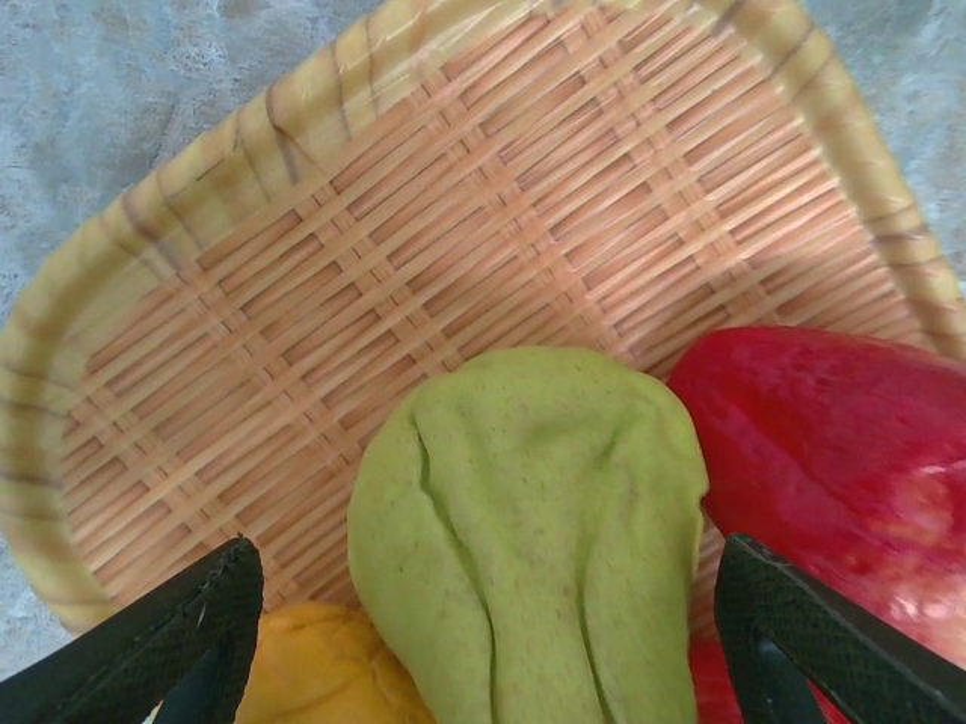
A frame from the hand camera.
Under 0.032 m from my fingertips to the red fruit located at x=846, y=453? nope
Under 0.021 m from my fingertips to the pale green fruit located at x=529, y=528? yep
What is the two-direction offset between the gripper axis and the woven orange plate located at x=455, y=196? left 0.007 m and up 0.047 m
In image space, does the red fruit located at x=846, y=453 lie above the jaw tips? yep
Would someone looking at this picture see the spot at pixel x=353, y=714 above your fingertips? nope
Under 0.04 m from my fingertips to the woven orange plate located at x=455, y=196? nope
